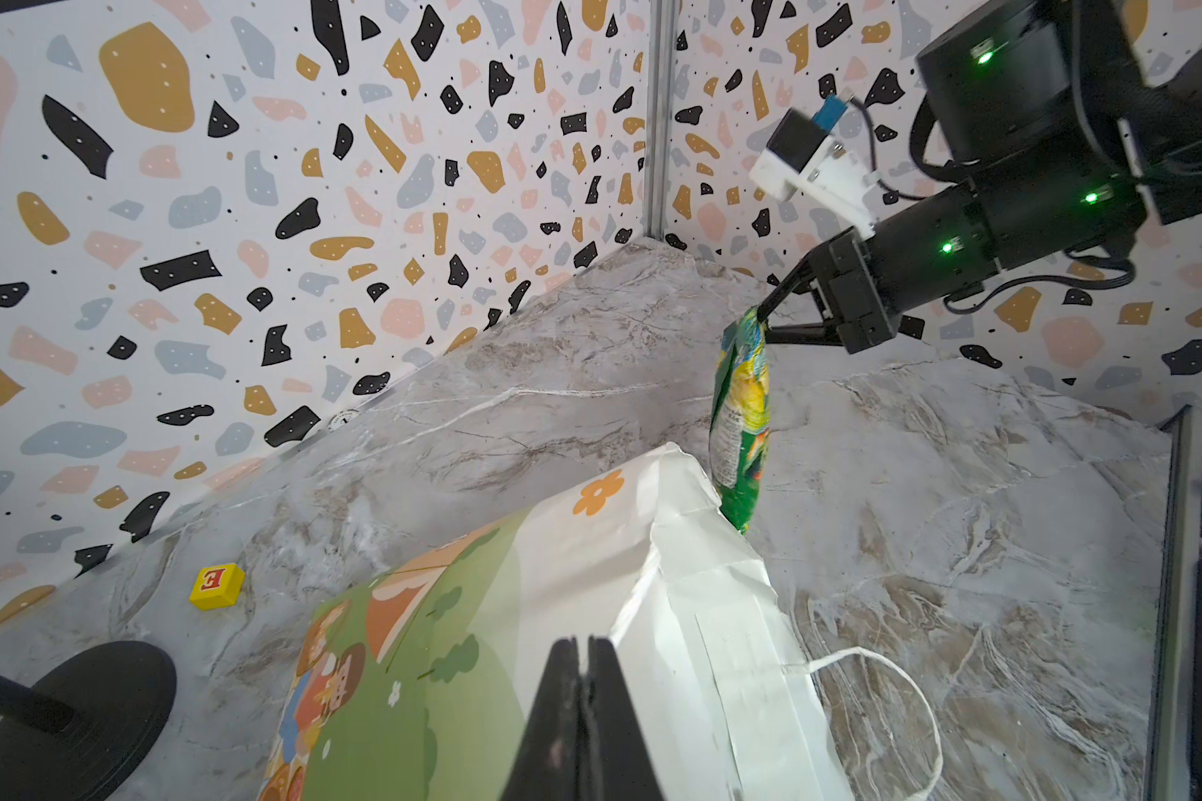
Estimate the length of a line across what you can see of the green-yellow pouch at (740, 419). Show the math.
Actual size ≈ 3.4 cm
Edges: (712, 417), (768, 422)
Size in pixels = √((768 - 712)² + (422 - 417)²) = 56 px
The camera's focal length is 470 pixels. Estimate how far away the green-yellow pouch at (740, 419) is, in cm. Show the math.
Distance from the camera = focal length · actual size / size in pixels = 470 · 3.4 / 56 = 28.5 cm
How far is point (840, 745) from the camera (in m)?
0.326
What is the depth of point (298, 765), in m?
0.227
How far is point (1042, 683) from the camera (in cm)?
34.9
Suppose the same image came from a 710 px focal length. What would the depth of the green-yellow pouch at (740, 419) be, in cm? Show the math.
Distance from the camera = focal length · actual size / size in pixels = 710 · 3.4 / 56 = 43.1 cm
